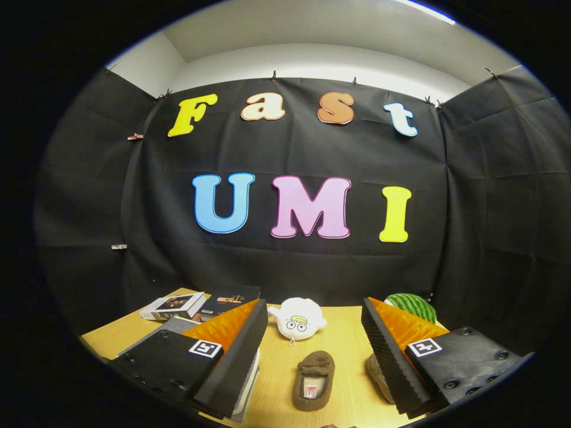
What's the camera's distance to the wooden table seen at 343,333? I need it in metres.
Maybe 0.51 metres.
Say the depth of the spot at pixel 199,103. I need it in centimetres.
About 93 centimetres.
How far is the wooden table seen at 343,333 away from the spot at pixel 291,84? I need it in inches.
Looks like 53 inches.
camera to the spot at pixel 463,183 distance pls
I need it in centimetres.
It's 71 centimetres away.
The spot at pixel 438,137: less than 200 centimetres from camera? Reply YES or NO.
YES.
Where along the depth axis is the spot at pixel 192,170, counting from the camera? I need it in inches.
36 inches or so.
